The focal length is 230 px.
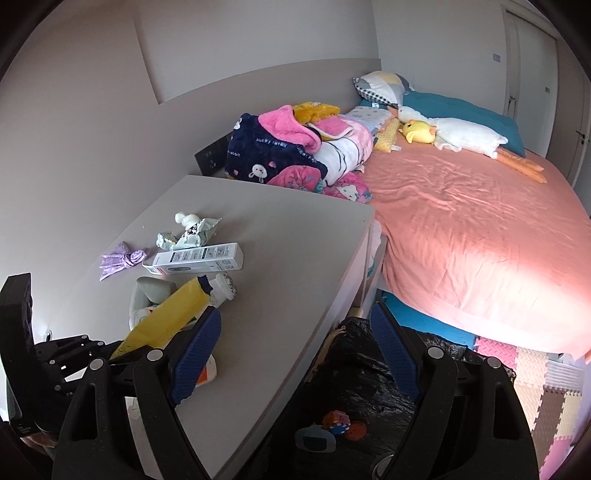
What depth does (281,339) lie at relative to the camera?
8.76 inches

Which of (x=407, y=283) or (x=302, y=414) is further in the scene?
(x=407, y=283)

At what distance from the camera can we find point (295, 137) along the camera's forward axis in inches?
20.37

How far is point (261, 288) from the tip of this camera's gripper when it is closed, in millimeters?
146

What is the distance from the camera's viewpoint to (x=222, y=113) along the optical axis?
1.878ft

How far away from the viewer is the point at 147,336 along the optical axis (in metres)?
0.162

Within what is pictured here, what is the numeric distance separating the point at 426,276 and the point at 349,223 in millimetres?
565

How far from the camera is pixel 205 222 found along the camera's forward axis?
289mm

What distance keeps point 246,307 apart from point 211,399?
0.380ft

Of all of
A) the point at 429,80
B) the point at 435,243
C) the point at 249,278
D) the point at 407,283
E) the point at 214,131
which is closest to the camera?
the point at 249,278

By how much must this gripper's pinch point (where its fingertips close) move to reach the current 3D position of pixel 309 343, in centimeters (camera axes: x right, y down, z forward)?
(1.3, 6.3, 9.3)

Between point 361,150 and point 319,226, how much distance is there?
61.1 centimetres

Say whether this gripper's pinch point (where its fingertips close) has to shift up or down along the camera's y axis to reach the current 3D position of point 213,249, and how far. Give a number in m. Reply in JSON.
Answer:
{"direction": "up", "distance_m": 0.035}

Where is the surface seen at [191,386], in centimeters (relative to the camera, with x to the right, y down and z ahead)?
(-4.1, 5.5, 7.1)

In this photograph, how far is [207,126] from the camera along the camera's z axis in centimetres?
54.5

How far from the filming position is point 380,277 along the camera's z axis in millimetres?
856

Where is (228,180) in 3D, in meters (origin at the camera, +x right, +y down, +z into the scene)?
(-0.148, -0.149, 0.470)

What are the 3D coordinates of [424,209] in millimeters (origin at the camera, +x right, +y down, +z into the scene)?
(458, -138, 708)

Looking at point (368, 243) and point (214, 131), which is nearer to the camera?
point (368, 243)

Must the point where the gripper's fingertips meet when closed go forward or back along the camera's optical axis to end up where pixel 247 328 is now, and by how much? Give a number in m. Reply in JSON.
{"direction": "forward", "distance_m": 0.107}

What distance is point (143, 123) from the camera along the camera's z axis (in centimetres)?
38.0

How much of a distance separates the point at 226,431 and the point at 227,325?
122mm

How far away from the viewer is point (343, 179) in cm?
73.3

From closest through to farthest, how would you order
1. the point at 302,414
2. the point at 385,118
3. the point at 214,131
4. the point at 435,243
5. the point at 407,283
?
the point at 302,414 < the point at 214,131 < the point at 435,243 < the point at 407,283 < the point at 385,118

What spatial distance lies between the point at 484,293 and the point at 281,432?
78.3cm

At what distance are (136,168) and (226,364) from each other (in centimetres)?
47.8
